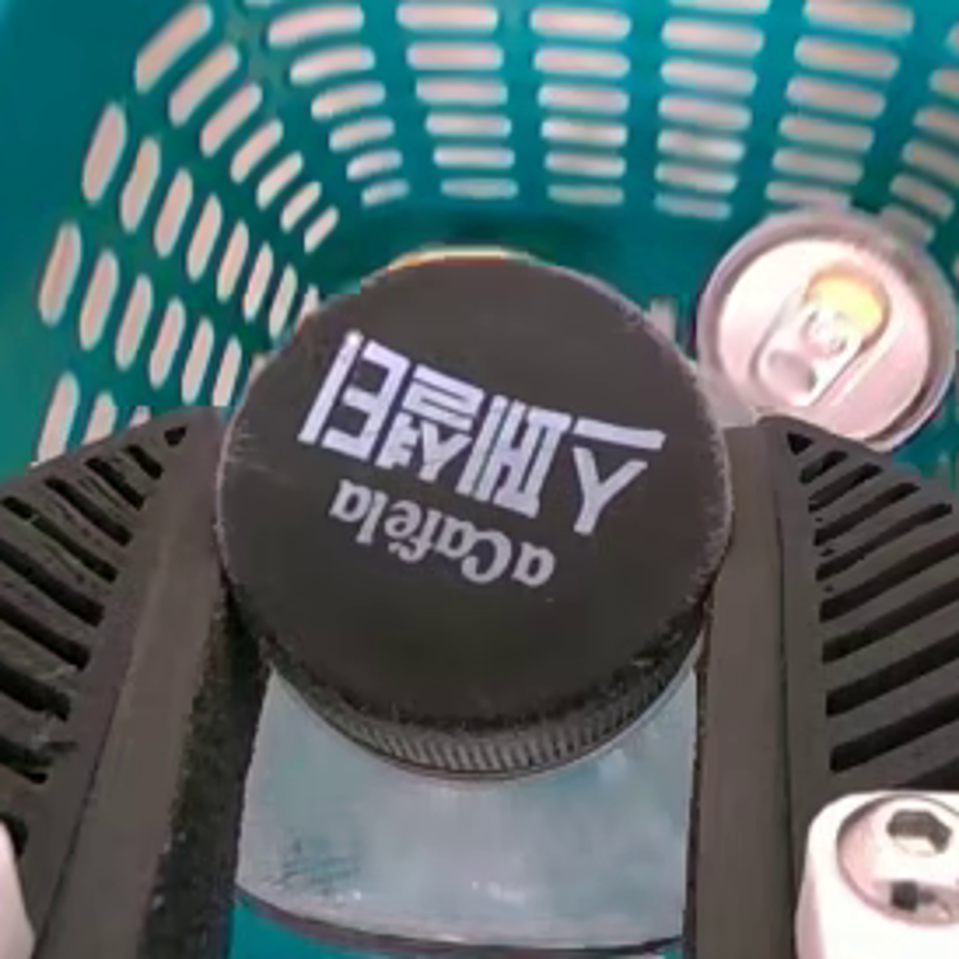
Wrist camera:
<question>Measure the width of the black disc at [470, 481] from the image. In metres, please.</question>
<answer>about 0.040 metres</answer>
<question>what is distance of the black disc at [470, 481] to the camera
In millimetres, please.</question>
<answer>about 104 millimetres</answer>
